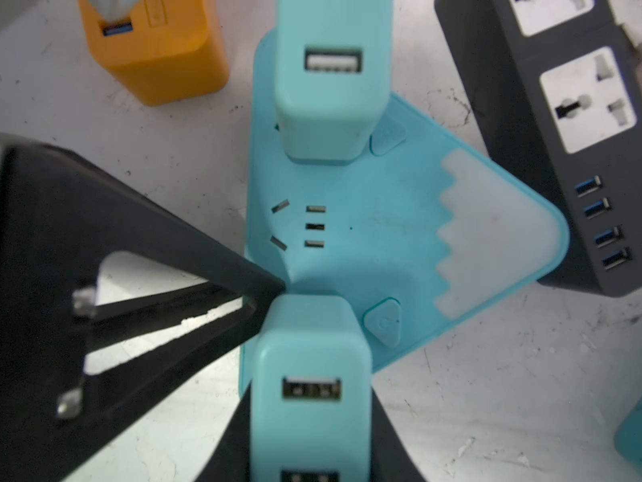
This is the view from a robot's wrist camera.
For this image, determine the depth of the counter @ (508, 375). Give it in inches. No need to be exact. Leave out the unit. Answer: 6
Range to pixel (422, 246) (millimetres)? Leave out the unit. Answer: 100
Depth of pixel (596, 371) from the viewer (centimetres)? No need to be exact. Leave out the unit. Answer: 16
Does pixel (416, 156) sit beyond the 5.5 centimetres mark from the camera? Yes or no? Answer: yes
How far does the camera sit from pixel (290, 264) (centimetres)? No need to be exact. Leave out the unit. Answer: 10
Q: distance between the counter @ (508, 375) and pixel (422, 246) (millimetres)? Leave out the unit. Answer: 106
